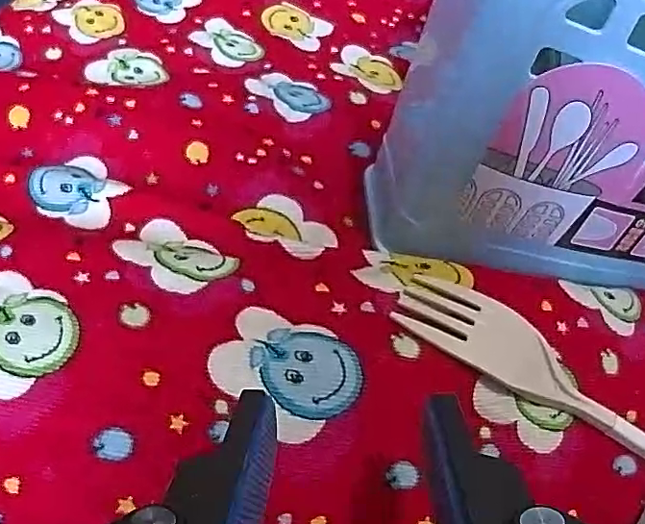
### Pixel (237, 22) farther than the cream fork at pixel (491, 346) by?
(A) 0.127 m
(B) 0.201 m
A

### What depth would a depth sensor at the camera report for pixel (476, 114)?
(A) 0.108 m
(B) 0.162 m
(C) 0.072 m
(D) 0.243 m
B

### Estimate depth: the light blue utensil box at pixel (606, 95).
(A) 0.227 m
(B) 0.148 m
B

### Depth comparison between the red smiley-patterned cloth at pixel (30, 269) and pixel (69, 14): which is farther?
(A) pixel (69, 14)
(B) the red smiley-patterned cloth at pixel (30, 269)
A

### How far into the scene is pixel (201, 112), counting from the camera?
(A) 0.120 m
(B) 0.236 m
B

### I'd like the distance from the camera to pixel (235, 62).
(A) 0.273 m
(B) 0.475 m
A

